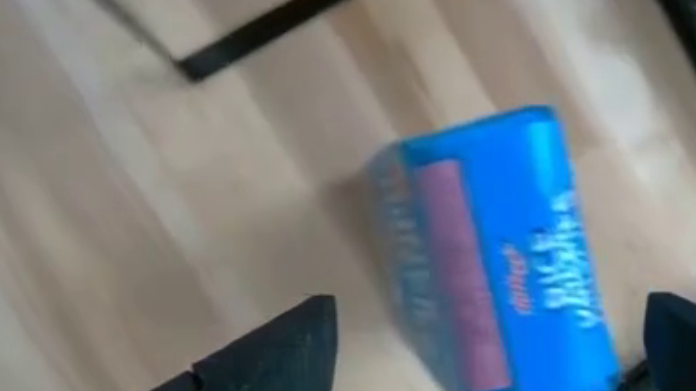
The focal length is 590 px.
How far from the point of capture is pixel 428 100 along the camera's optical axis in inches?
10.16

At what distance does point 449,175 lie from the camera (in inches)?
5.11

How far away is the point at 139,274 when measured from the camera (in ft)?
0.825

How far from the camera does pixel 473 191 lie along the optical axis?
0.129m

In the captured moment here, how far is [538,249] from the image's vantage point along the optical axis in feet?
0.423

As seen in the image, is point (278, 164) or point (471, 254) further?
point (278, 164)

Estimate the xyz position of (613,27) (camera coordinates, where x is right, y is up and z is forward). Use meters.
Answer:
(0.125, 0.079, 0.262)

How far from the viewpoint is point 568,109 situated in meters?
0.261

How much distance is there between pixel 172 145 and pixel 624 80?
204mm

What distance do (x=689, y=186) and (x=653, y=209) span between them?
0.075ft

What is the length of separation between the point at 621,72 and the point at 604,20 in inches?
1.01

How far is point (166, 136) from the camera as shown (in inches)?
9.95

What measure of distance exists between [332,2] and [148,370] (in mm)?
171

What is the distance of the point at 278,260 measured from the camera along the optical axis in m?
0.254

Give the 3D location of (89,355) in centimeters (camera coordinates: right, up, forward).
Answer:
(-10.2, -6.5, 25.0)
